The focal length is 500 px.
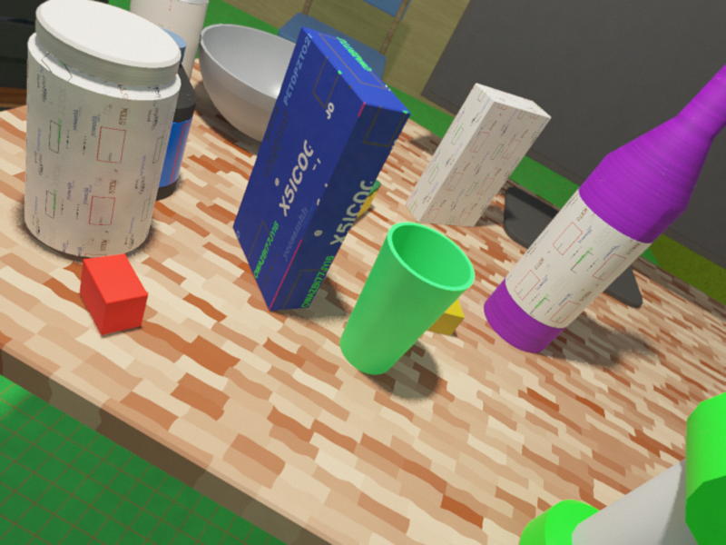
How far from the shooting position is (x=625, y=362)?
0.565 m

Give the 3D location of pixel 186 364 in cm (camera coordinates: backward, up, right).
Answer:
(-32.4, -6.0, -11.5)

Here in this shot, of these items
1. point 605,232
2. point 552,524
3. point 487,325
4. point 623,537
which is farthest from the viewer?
point 487,325

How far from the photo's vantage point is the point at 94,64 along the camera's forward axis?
0.264 m

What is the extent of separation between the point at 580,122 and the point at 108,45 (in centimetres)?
56.5

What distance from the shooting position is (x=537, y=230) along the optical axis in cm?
70.7

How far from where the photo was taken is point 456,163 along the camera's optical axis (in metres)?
0.545

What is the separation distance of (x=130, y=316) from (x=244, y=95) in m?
0.270

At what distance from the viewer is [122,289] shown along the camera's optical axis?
1.008 feet

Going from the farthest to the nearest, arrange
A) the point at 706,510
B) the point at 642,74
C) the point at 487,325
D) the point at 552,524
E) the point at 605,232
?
the point at 642,74 > the point at 487,325 > the point at 605,232 > the point at 552,524 > the point at 706,510

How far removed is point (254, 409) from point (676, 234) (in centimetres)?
63.7

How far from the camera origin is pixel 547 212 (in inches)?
30.57

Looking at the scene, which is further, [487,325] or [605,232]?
[487,325]

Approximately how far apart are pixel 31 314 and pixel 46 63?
0.479 feet

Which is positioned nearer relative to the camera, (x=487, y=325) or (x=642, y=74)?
(x=487, y=325)

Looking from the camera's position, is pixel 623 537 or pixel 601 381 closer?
pixel 623 537

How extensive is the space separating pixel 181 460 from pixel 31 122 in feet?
0.710

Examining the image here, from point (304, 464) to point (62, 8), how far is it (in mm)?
299

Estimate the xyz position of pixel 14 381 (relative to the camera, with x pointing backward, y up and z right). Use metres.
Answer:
(-0.297, -0.065, -0.207)

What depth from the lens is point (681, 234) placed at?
68.7 cm

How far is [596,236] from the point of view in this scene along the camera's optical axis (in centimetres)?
41.6

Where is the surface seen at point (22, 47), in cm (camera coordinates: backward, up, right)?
(-129.6, 58.2, -88.4)

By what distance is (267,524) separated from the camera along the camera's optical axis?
11.56 inches
